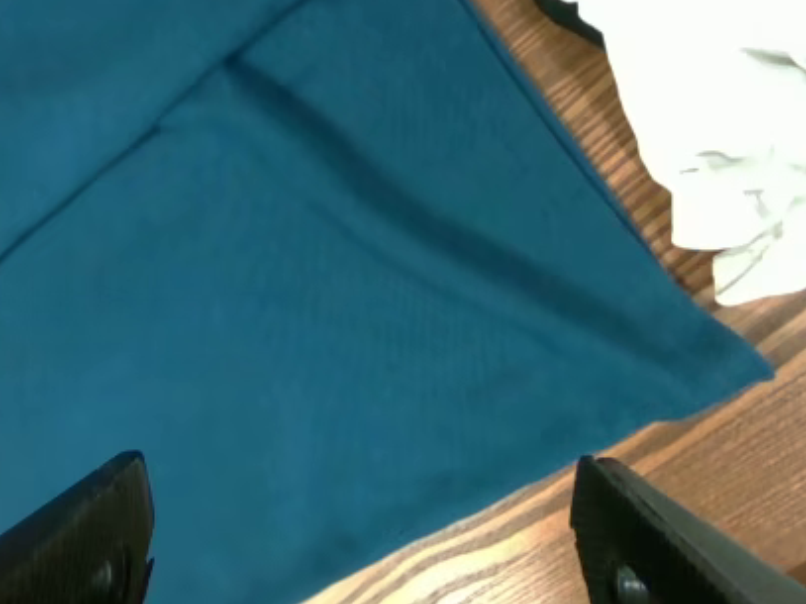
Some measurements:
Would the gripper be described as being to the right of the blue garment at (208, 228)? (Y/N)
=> Y
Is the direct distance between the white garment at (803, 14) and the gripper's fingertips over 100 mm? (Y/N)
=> Y
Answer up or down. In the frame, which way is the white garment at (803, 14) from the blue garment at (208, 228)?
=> Up
